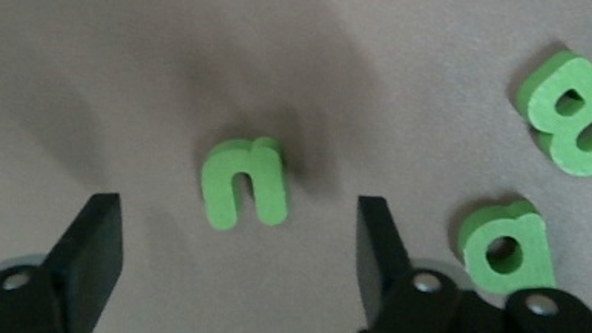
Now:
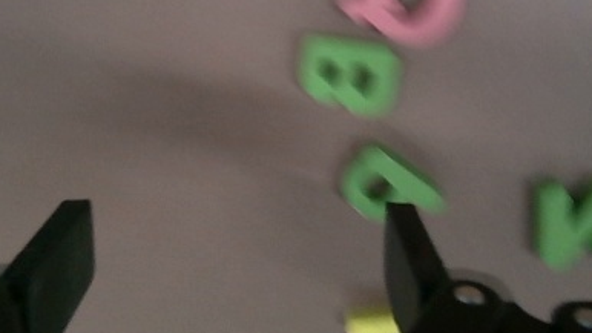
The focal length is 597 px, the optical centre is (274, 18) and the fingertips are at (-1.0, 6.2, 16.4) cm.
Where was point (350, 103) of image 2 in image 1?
[558, 144]
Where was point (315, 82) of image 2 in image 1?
[540, 99]
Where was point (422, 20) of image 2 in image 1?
out of view
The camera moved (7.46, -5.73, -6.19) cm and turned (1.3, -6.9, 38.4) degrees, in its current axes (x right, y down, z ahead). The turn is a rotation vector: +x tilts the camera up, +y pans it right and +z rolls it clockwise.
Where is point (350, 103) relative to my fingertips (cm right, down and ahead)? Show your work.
Match in image 1: (558, 144)
Lens distortion: small
Without the rotation = (558, 144) rotated by (-1.3, 6.9, -38.4) degrees = (671, -77)
Shift in x = 671 - 350 = 321 px
Pixels from centre = 671 - 274 = 397 px
Depth = (focal length * move right - pixels from centre * move ahead) / shift = (597 * 7.46 - 397 * (-6.19)) / 321 = (4453.62 - (-2457.43)) / 321 = 6911.05 / 321 = 21.5 cm
Right of the camera = (x - centre x) * depth / focal length = (350 - 274) * 21.5 / 597 = 2.7 cm
Down from the camera = (y - centre y) * depth / focal length = (103 - 18) * 21.5 / 597 = 3.1 cm
Offset = (right, down, depth) - fingertips = (2.7, 3.1, 21.5) - (-1.0, 6.2, 16.4) = (3.7, -3.1, 5.1) cm
Between the fingers? no
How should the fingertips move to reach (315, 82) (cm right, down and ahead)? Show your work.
Match in image 1: (540, 99)
Lens distortion: small
Without the rotation = (540, 99) rotated by (-1.3, 6.9, -38.4) degrees = (623, -102)
Shift in x = 623 - 315 = 308 px
Pixels from centre = 623 - 274 = 349 px
Depth = (focal length * move right - pixels from centre * move ahead) / shift = (597 * 7.46 - 349 * (-6.19)) / 308 = (4453.62 - (-2160.31)) / 308 = 6613.93 / 308 = 21.5 cm
Right of the camera = (x - centre x) * depth / focal length = (315 - 274) * 21.5 / 597 = 1.5 cm
Down from the camera = (y - centre y) * depth / focal length = (82 - 18) * 21.5 / 597 = 2.3 cm
Offset = (right, down, depth) - fingertips = (1.5, 2.3, 21.5) - (-1.0, 6.2, 16.4) = (2.5, -3.9, 5.1) cm
Between the fingers? no
